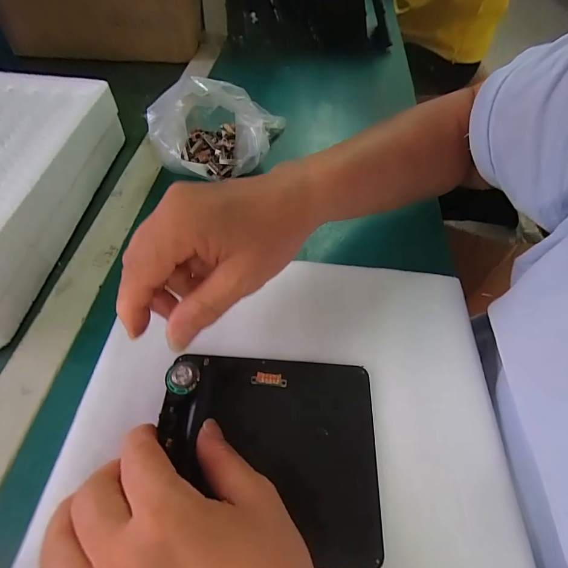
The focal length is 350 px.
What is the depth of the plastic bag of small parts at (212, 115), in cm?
35.8
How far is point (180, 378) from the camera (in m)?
0.213
